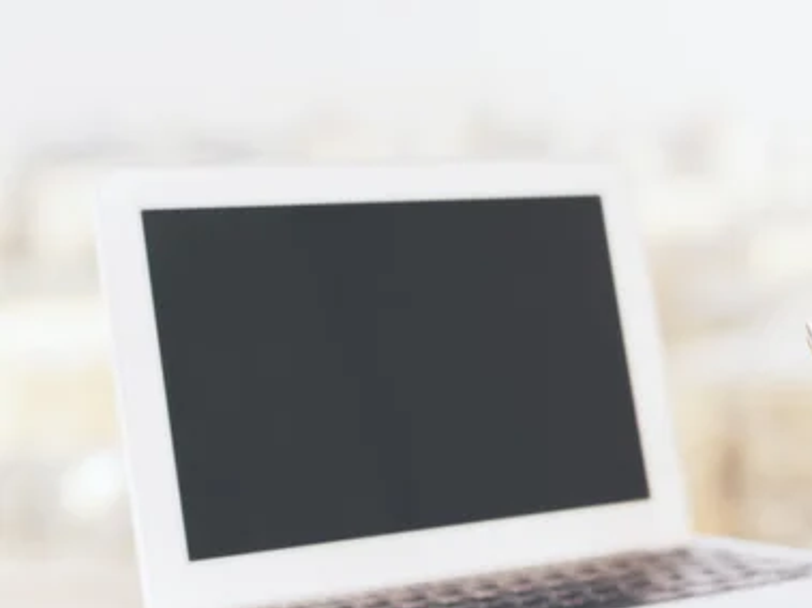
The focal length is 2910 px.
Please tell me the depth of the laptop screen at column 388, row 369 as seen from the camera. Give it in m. 1.271 m.
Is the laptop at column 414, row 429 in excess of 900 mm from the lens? Yes.
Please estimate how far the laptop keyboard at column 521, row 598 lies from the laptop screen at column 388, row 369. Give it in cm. 14.2 cm.
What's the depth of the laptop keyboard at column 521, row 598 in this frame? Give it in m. 1.186 m.
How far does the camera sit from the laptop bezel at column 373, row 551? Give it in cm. 124.3 cm.
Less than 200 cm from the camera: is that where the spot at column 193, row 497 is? Yes.
